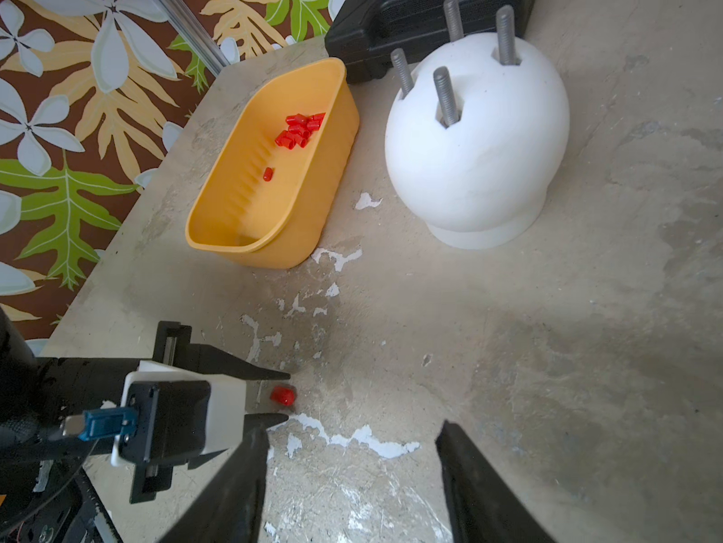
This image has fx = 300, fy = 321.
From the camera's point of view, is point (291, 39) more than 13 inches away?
Yep
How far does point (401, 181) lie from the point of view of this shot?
20.9 centimeters
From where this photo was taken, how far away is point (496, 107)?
16.3 centimeters
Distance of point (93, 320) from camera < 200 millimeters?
Nope
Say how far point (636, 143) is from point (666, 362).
15.0 centimeters
